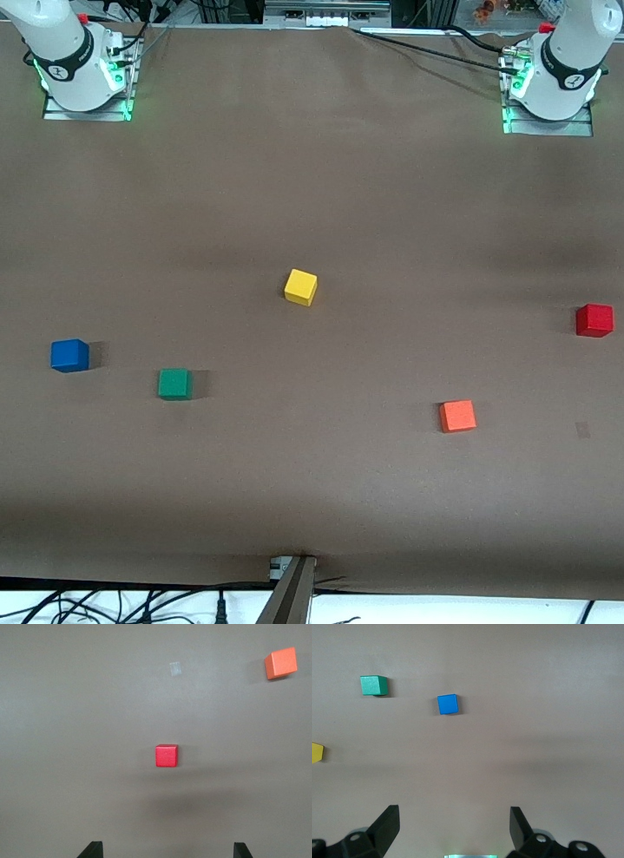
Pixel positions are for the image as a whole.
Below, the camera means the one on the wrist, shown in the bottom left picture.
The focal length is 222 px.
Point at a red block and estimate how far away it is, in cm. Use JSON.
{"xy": [166, 755], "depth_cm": 52.0}
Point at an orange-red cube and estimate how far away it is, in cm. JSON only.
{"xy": [280, 663], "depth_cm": 47.1}
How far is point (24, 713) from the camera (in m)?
0.57
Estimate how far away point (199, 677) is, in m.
0.53
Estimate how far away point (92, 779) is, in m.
0.59
